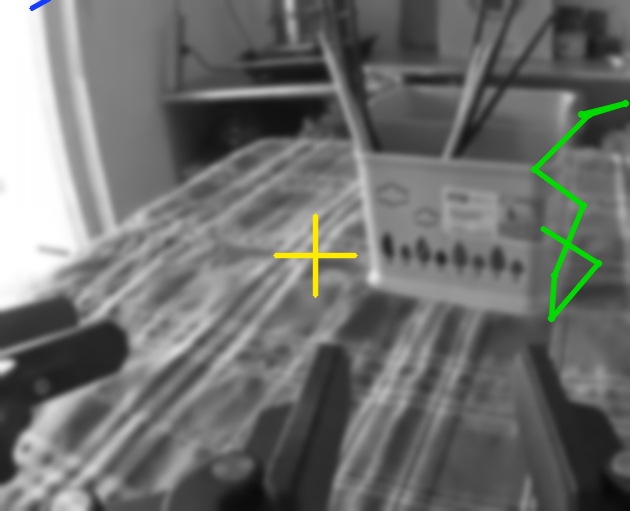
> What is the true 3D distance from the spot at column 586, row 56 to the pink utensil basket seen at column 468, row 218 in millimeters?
~1255 mm
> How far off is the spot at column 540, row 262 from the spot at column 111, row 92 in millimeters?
~1387 mm
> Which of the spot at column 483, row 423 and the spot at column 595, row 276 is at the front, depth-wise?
the spot at column 483, row 423
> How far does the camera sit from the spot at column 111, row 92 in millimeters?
~1437 mm
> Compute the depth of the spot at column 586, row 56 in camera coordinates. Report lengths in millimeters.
~1312 mm
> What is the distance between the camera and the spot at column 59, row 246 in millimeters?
~2099 mm
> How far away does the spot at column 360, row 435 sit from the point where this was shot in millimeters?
~291 mm
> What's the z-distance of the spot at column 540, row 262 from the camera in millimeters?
~349 mm
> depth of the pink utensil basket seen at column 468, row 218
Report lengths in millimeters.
~360 mm
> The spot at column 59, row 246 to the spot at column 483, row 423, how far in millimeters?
~2152 mm
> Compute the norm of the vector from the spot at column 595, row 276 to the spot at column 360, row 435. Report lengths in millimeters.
~226 mm
